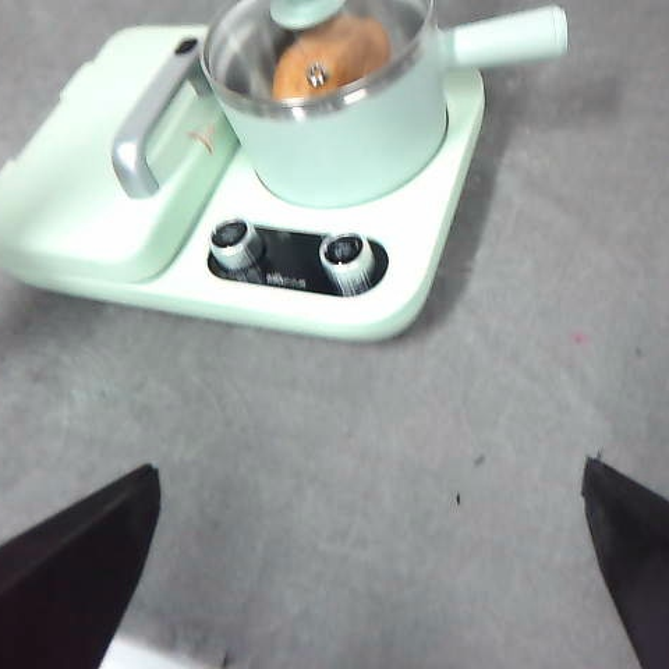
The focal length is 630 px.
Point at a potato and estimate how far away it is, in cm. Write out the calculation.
Location: (329, 57)
Edge pixels: (272, 84), (385, 30)
Span in the image = √((385 − 272)² + (84 − 30)²) = 125 px
True span ≈ 8.3 cm
Depth = focal length × true span ÷ span in the image = 630 × 8.3 ÷ 125 = 41.8 cm
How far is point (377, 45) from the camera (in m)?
0.42
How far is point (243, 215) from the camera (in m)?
0.47
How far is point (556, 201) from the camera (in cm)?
48.0
